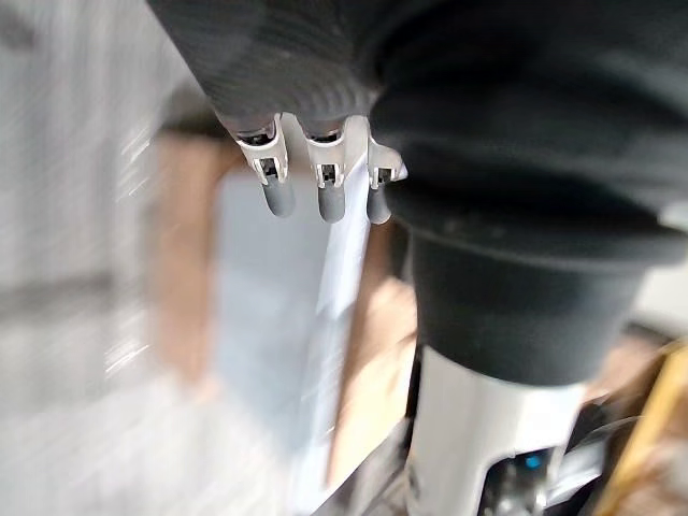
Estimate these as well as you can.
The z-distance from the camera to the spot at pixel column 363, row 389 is 0.487m.
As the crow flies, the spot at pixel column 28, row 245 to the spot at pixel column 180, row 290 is 0.221m.
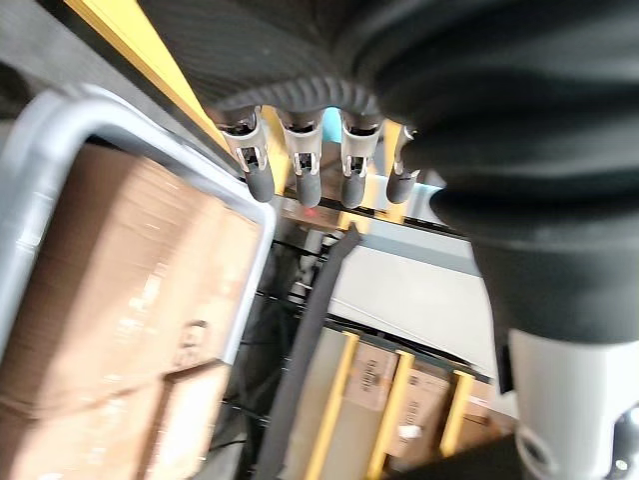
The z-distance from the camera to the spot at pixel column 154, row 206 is 0.322m.
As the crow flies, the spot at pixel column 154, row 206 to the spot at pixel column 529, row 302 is 0.351m.
